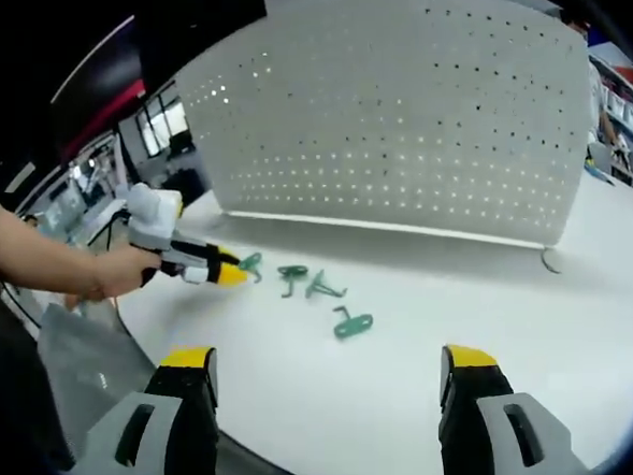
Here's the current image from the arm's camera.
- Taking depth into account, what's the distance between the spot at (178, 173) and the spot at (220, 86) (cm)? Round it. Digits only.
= 254
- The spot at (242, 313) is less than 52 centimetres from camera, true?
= Yes
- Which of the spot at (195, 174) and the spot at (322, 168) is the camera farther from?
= spot at (195, 174)
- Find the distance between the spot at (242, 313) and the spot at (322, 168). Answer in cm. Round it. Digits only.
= 25
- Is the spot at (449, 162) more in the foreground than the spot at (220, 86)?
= Yes
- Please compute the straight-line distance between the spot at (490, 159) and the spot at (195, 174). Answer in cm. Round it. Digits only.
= 281
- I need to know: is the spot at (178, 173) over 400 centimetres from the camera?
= No
